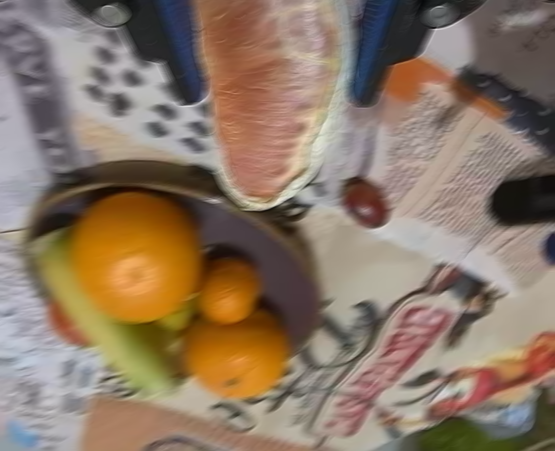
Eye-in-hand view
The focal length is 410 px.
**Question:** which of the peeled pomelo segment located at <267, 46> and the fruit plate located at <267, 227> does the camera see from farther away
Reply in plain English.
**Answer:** Between the peeled pomelo segment located at <267, 46> and the fruit plate located at <267, 227>, the more distant from the lens is the fruit plate.

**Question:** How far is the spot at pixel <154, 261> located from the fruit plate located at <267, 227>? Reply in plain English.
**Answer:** The distance separating the spot at pixel <154, 261> and the fruit plate located at <267, 227> is roughly 2.2 in.

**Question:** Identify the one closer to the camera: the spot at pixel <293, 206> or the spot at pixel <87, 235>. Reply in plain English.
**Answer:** Between the spot at pixel <293, 206> and the spot at pixel <87, 235>, the one that comes first in depth is the spot at pixel <87, 235>.

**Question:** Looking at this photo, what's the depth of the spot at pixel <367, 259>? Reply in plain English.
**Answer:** Measured from the camera, the spot at pixel <367, 259> is 9.7 in away.

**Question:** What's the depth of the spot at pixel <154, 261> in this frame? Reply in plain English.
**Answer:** The spot at pixel <154, 261> is at a depth of 6.7 in.

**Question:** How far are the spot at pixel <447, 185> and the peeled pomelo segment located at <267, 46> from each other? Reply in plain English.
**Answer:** Measured in 3D, the distance from the spot at pixel <447, 185> to the peeled pomelo segment located at <267, 46> is 5.8 in.

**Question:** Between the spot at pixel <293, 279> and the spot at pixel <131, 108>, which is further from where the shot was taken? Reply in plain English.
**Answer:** Of the spot at pixel <131, 108> and the spot at pixel <293, 279>, the one with the larger depth is the spot at pixel <293, 279>.

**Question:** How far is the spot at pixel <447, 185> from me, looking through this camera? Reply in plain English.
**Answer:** From where the picture was taken, the spot at pixel <447, 185> is about 8.3 in away.

